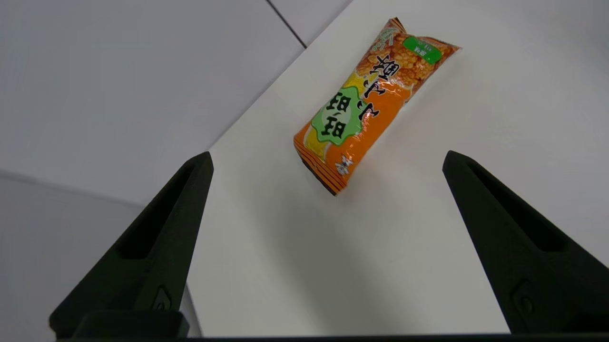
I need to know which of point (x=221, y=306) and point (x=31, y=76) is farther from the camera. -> point (x=221, y=306)
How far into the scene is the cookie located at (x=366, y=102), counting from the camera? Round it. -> 0.36 m
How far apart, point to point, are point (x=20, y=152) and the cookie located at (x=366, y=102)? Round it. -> 0.42 m
